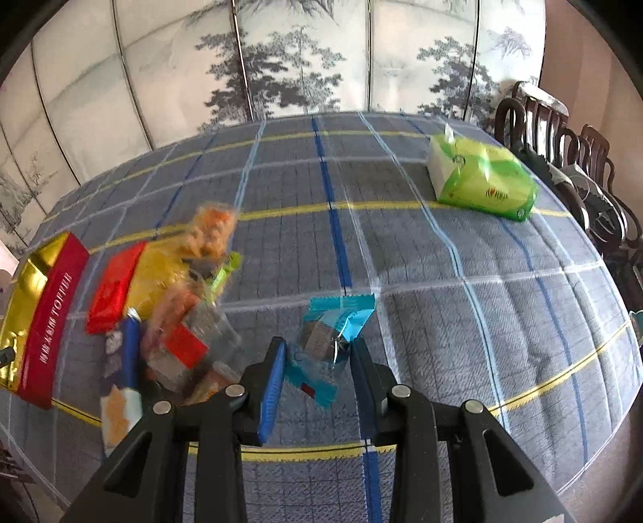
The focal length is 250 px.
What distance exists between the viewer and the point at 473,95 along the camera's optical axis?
0.749m

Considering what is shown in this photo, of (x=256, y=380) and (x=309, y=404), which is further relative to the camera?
(x=309, y=404)

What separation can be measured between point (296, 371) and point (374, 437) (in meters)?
0.052

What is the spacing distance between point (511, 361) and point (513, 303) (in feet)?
0.185

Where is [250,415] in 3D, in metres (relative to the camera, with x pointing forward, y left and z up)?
(0.067, 0.021, -0.043)

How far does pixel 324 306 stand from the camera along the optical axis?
0.395 ft

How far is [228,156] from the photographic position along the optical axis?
13.87 inches

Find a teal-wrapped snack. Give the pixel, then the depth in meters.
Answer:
(334,334), 0.108 meters

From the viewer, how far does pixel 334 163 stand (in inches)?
12.17

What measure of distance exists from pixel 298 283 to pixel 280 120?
42.6 cm

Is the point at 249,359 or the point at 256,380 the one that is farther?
the point at 249,359

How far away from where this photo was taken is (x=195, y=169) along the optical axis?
0.340 metres

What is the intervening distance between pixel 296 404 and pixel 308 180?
0.245 meters

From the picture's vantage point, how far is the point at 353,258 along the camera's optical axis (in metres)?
0.208

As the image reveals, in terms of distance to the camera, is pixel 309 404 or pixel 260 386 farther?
pixel 309 404

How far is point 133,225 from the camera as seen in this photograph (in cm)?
26.8

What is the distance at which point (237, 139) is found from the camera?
1.306ft

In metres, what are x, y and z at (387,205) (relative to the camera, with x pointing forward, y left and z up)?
(0.250, -0.075, 0.078)
